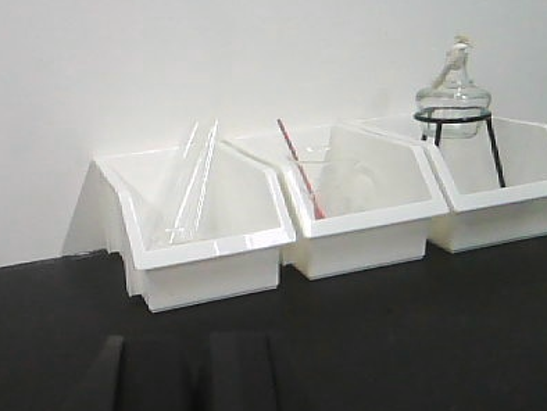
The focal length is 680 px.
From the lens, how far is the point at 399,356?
537 mm

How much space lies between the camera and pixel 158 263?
1.942 ft

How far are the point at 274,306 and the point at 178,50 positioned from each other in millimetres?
331

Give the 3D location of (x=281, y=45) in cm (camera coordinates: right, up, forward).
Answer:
(0.9, 19.3, 83.2)

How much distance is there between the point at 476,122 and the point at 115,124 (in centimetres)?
39.8

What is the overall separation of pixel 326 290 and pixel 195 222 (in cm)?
18.7

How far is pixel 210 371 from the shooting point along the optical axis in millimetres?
101

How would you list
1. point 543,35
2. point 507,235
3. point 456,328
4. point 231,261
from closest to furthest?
1. point 456,328
2. point 231,261
3. point 507,235
4. point 543,35

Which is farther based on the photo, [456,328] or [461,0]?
[461,0]

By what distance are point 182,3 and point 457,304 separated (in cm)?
43.7

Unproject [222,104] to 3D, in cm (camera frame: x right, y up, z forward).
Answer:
(-6.1, 12.1, 82.2)

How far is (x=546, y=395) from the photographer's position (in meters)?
0.483

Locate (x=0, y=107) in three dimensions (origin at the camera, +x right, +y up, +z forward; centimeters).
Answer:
(-29.7, 10.7, 72.4)

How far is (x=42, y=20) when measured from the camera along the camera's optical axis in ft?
2.359

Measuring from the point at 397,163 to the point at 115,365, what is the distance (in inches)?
25.91

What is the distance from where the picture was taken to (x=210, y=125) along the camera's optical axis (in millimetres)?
823

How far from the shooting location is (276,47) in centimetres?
83.1

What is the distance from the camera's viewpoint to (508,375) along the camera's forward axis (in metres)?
0.508

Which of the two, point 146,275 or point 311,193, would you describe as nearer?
point 146,275

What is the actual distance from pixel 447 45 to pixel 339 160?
0.724 ft

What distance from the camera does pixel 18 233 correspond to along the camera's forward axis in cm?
76.4

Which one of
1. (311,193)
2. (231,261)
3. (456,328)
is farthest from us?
(311,193)

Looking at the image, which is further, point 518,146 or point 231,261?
point 518,146
